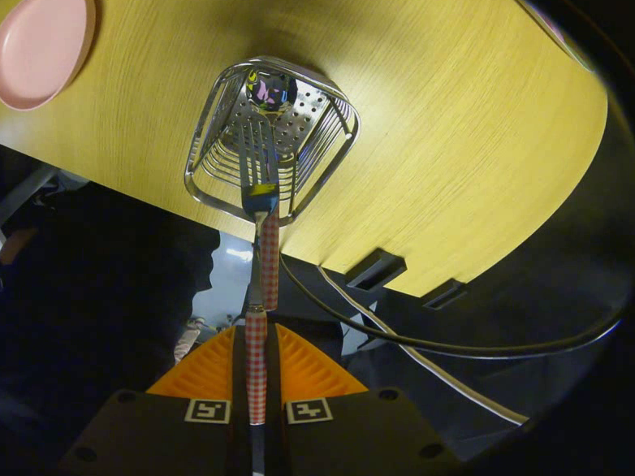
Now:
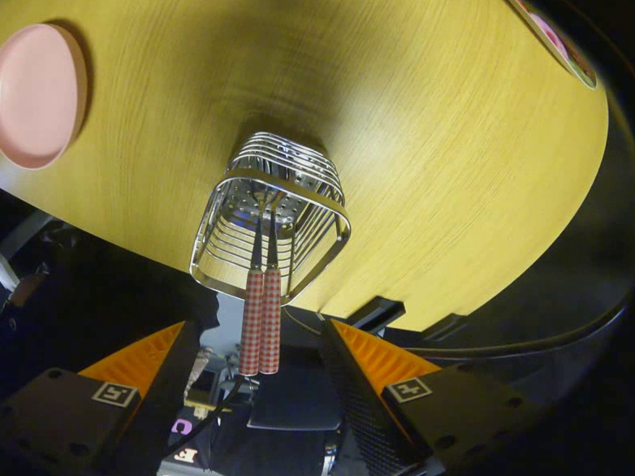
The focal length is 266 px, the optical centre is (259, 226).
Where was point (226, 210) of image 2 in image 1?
[223, 140]
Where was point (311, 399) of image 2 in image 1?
hidden
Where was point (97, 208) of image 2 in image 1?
[92, 149]
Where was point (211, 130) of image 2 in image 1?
[212, 64]
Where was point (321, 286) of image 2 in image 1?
[321, 231]
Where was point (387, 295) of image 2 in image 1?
[388, 247]
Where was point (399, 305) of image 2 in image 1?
[400, 260]
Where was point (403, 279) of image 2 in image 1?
[406, 229]
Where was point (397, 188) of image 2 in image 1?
[400, 124]
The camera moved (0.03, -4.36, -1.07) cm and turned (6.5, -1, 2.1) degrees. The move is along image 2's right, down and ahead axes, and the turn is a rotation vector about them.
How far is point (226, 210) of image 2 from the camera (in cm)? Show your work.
Same point in image 1: (223, 140)
Lens distortion: too large to triangulate
Depth ≈ 24.1 cm
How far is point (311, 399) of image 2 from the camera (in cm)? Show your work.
Same point in image 1: hidden, so can't triangulate
Depth ≈ 41.7 cm
